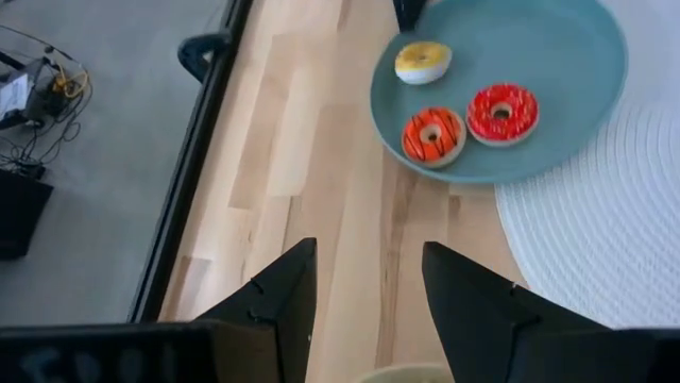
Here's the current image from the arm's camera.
[request] After a quarter turn clockwise of the image, which of the orange mini donut at <436, 132> or the yellow mini donut at <423, 57> lies closer to the right edge?
[reply] the yellow mini donut
[request] With the camera's rightward direction counted as positive, is the sideways correction the gripper needs to line up with the yellow mini donut at <423, 57> positive or negative?
[reply] positive
